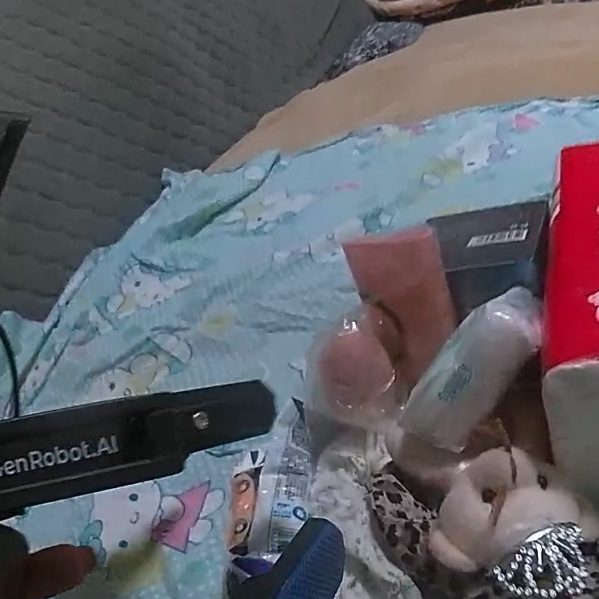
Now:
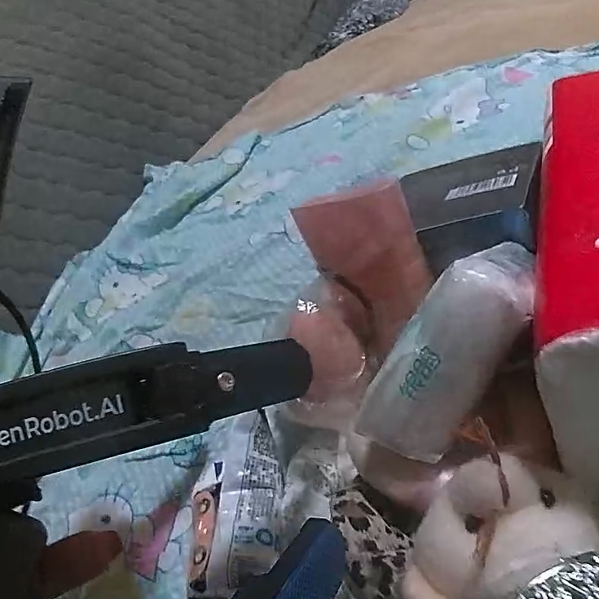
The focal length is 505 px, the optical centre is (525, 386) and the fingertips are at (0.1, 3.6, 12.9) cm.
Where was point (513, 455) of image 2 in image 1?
[519, 449]
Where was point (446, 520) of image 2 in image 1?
[467, 492]
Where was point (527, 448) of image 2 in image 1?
[529, 445]
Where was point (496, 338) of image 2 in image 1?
[512, 363]
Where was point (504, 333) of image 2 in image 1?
[518, 359]
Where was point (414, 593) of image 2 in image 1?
[439, 546]
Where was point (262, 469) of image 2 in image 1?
[297, 458]
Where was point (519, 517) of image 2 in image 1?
[522, 493]
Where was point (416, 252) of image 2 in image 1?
[443, 287]
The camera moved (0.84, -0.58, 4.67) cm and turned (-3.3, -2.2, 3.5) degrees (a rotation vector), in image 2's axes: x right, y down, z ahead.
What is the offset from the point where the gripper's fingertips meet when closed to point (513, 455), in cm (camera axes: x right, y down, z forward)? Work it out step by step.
Same point in image 1: (519, 449)
Lens distortion: small
Corrected for the turn = (519, 449) rotated by (3.3, 2.2, -3.5) degrees = (541, 419)
Parallax in y = 419 - 455 = -36 px
Pixels from centre = 419 - 386 = 33 px
Depth = (focal length · move down - pixels from centre · move ahead) / parallax = (505 · (-0.58) - 33 · 4.67) / (-36) = (-292.9 - 154.11) / (-36) = -447.01 / (-36) = 12.4 cm
Right of the camera = (x - centre x) · depth / focal length = (513 - 525) · 12.4 / 505 = -0.3 cm
Down from the camera = (y - centre y) · depth / focal length = (455 - 386) · 12.4 / 505 = 1.7 cm
Offset = (right, down, depth) - fingertips = (-0.3, 1.7, 12.4) - (0.1, 3.6, 12.9) = (-0.4, -1.9, -0.5) cm
Would the fingertips close on that exact spot? no
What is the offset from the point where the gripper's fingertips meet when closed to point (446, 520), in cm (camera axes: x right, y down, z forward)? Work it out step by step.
Same point in image 1: (467, 492)
Lens distortion: small
Corrected for the turn = (467, 492) rotated by (3.3, 2.2, -3.5) degrees = (493, 464)
Parallax in y = 464 - 520 = -56 px
Pixels from centre = 464 - 386 = 78 px
Depth = (focal length · move down - pixels from centre · move ahead) / parallax = (505 · (-0.58) - 78 · 4.67) / (-56) = (-292.9 - 364.26) / (-56) = -657.16 / (-56) = 11.7 cm
Right of the camera = (x - centre x) · depth / focal length = (446 - 525) · 11.7 / 505 = -1.8 cm
Down from the camera = (y - centre y) · depth / focal length = (520 - 386) · 11.7 / 505 = 3.1 cm
Offset = (right, down, depth) - fingertips = (-1.8, 3.1, 11.7) - (0.1, 3.6, 12.9) = (-1.9, -0.5, -1.2) cm
Would the fingertips close on that exact spot? maybe
